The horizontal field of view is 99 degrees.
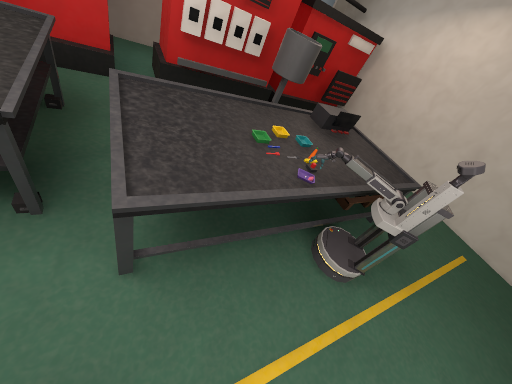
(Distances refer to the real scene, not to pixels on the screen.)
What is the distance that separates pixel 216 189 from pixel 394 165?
286.1 cm

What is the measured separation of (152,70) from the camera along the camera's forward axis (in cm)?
434.4

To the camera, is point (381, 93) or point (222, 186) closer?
point (222, 186)

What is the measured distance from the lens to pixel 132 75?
2.110m

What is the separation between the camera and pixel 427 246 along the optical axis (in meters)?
3.669

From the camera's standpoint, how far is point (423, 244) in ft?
12.026

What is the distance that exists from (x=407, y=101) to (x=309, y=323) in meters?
5.386

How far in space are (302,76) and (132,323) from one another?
3.632m

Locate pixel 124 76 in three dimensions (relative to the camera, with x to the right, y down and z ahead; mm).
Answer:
(-1257, -1104, 2084)

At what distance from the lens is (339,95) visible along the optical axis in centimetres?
569.3

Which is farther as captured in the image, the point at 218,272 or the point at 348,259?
the point at 348,259

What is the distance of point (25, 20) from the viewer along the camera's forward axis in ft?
6.658

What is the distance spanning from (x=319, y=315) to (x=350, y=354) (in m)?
0.385

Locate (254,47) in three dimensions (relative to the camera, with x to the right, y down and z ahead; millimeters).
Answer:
(-27, -2640, 3984)

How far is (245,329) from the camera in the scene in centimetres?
177.8

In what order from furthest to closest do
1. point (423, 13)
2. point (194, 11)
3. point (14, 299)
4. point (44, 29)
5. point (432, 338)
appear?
point (423, 13)
point (194, 11)
point (432, 338)
point (44, 29)
point (14, 299)

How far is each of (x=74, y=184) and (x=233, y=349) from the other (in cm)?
205.9

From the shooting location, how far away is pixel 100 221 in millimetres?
1938

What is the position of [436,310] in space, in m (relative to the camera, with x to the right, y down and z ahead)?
(2.257, 1.482, 2.726)

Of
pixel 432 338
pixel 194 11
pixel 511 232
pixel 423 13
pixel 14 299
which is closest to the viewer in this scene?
pixel 14 299

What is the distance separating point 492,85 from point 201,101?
512.2cm

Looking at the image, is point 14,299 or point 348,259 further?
point 348,259

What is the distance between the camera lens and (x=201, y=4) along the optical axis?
3.244 metres
